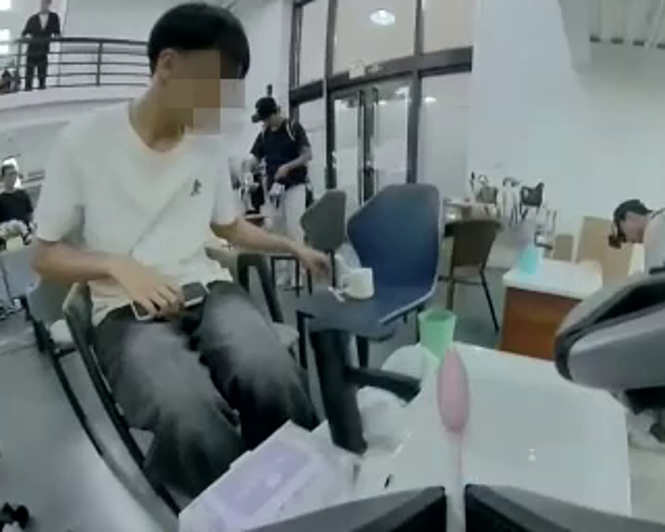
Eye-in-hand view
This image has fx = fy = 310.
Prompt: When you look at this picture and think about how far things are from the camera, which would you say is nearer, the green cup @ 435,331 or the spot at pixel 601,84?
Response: green cup @ 435,331

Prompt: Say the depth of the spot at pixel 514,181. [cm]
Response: 293.6

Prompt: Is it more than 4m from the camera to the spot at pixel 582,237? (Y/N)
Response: N

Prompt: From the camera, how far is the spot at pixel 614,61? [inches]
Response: 88.4

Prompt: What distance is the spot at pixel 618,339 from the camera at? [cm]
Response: 8.4

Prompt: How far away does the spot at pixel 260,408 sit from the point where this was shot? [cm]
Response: 50.2

